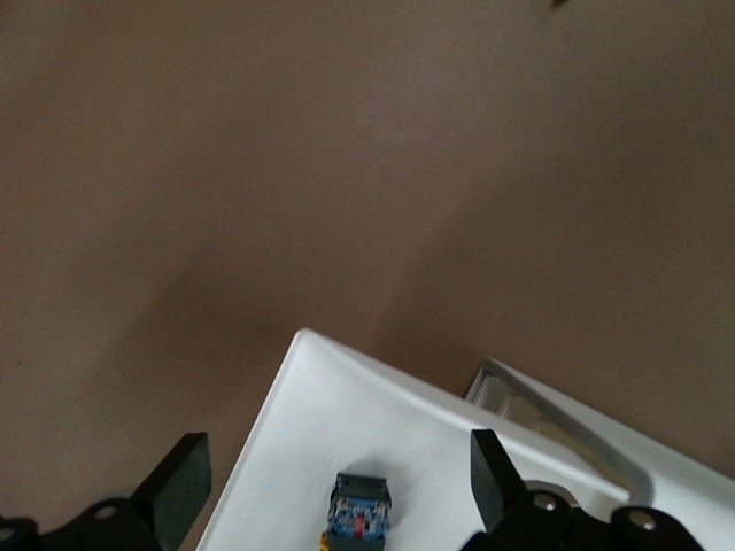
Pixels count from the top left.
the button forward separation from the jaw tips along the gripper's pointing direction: 7.7 centimetres
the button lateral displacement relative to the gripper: Right: 0.5 centimetres
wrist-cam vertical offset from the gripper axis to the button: Down: 8.1 centimetres
